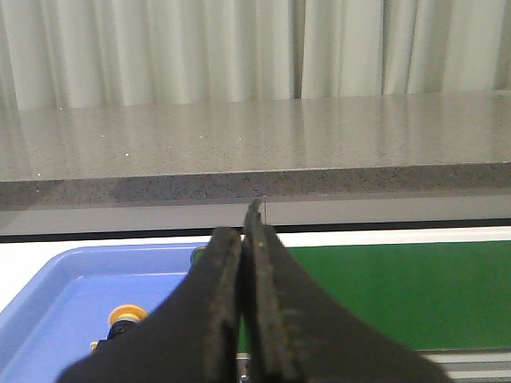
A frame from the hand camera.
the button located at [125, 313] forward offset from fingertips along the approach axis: 237 millimeters
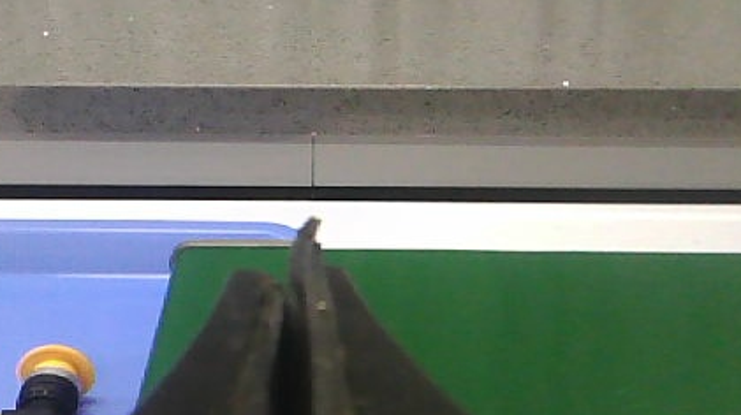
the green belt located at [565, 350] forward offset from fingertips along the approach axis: 229 millimeters
